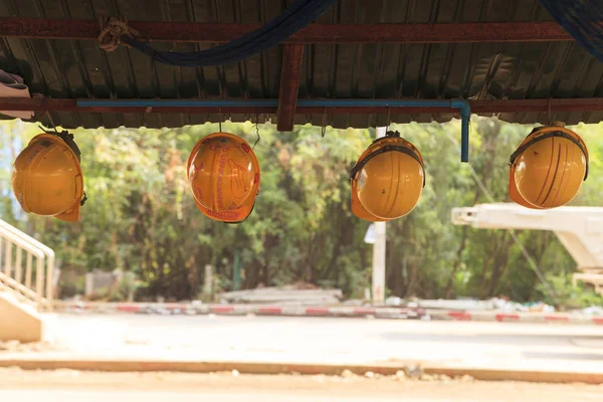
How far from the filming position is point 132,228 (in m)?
19.6

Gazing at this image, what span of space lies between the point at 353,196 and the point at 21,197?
2.10m

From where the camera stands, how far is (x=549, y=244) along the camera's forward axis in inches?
818

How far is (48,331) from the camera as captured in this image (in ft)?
36.6

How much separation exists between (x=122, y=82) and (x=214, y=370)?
5.99 m

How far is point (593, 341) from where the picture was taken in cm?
1271

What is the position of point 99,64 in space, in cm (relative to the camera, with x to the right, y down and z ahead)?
(-128, -87, 452)

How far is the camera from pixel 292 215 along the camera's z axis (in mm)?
19484

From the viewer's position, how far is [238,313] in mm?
16031

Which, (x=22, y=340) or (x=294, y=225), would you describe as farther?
(x=294, y=225)

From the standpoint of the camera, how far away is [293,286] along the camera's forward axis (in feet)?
62.0

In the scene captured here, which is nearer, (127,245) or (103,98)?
(103,98)

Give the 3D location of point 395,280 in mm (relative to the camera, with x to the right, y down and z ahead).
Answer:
(2762, 2349, 20859)

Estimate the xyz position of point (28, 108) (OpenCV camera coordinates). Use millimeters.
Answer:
(-1820, -620, 4734)

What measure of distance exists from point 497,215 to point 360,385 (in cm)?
580

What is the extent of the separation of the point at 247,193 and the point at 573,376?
6.81 metres

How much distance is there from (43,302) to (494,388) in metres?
6.74

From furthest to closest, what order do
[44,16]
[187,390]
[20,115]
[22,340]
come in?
1. [22,340]
2. [187,390]
3. [20,115]
4. [44,16]

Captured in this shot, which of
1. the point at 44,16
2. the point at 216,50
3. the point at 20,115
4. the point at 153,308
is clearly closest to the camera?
the point at 216,50

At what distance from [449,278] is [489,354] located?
10114 millimetres

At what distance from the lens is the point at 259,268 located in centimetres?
2047

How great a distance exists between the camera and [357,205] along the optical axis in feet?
15.6
